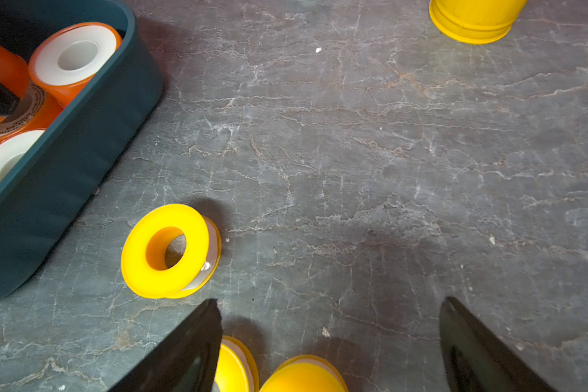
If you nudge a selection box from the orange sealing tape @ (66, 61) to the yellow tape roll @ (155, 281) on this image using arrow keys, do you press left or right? Right.
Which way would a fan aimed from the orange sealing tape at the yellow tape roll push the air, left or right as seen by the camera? Right.
